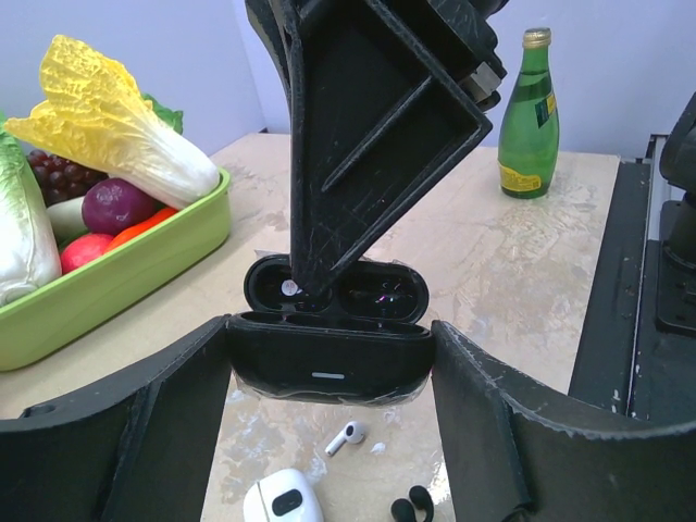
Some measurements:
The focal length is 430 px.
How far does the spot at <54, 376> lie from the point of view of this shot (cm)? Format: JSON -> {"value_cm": 40.9}
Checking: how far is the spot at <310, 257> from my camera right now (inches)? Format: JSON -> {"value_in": 5.5}
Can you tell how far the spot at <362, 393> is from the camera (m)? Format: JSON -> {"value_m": 0.131}
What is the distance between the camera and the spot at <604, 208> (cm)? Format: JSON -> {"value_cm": 49.0}
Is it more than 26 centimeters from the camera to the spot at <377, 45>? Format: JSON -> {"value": false}
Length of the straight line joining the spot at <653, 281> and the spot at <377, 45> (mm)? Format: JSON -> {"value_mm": 376}
